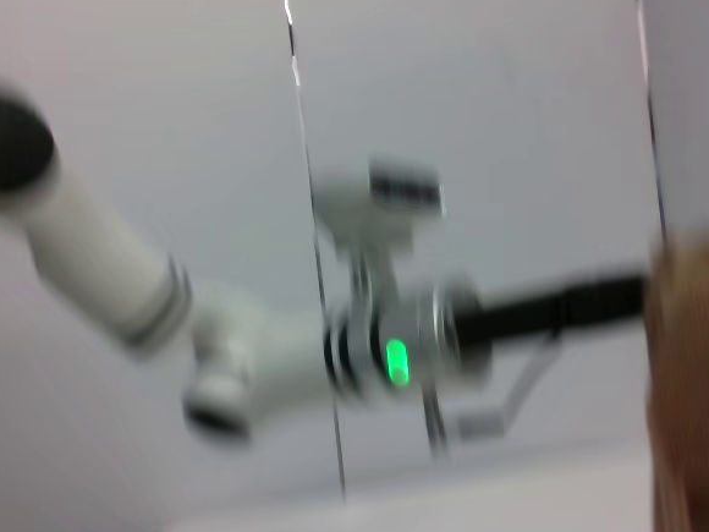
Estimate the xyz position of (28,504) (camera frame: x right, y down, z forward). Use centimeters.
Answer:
(-32.8, 24.0, 75.5)

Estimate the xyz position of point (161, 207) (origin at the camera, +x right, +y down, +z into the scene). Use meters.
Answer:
(-0.201, -0.061, 0.776)

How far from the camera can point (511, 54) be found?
834mm

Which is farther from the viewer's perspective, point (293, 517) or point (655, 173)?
point (655, 173)

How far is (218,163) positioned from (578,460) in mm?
502

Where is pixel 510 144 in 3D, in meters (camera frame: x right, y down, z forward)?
(0.175, -0.136, 0.834)

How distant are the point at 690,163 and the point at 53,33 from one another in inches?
26.81

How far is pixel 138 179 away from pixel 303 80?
20.4 cm

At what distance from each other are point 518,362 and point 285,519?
30.7cm

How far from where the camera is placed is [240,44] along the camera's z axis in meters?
0.789

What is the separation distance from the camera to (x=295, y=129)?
798 millimetres

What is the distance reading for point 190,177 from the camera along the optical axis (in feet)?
2.560

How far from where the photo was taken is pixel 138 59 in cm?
77.2

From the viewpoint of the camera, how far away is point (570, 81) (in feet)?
2.768

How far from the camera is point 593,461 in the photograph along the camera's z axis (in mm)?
795

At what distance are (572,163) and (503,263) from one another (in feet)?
0.461

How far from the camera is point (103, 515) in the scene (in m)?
0.765

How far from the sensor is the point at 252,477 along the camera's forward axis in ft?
2.593

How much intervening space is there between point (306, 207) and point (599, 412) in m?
0.408
